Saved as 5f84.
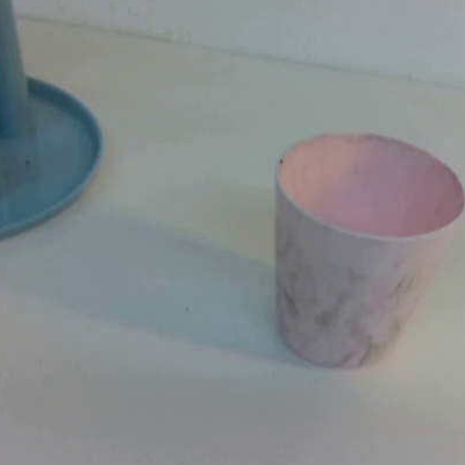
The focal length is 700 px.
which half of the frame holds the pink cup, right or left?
right
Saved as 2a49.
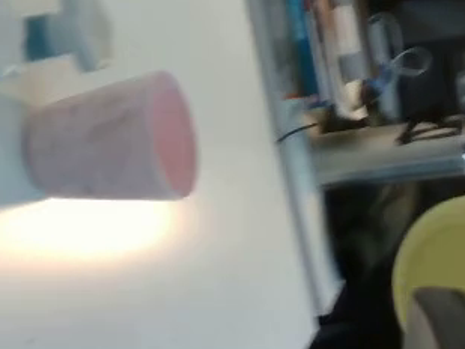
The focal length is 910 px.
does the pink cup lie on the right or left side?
left
